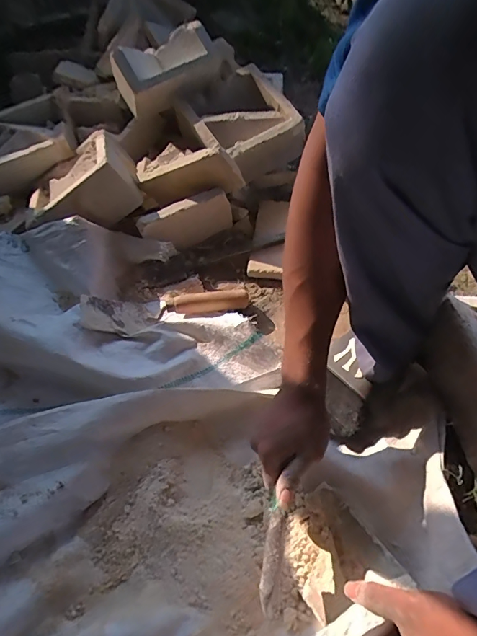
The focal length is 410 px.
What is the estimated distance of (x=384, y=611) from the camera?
347 mm

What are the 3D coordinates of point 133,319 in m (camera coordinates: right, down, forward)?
(-0.171, 0.003, 0.665)

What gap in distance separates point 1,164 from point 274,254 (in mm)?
591

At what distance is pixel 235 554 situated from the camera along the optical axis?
462 mm

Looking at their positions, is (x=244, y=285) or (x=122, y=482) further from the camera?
(x=244, y=285)

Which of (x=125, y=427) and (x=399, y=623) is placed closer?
(x=399, y=623)

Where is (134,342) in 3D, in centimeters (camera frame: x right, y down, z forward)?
(-16.0, 3.7, 62.7)

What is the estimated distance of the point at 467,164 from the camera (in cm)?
22.1

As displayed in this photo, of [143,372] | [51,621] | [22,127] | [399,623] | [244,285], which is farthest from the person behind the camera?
[22,127]

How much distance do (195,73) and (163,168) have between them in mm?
305

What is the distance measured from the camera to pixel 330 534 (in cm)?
45.6

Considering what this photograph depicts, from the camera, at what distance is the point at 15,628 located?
43.7 cm

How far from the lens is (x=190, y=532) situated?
475mm

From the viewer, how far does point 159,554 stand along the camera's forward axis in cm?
46.7

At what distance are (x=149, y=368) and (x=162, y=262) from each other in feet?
0.787

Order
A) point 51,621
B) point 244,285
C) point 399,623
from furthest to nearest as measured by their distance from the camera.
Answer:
1. point 244,285
2. point 51,621
3. point 399,623

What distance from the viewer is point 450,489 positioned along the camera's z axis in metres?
0.410

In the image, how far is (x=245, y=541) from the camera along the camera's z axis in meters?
0.470

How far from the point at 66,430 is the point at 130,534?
15.1 centimetres

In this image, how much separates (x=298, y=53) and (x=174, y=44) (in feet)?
2.252

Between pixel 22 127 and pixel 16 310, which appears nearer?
pixel 16 310

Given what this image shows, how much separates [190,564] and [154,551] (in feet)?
0.148

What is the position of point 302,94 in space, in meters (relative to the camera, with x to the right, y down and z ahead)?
(0.187, -0.647, 1.182)
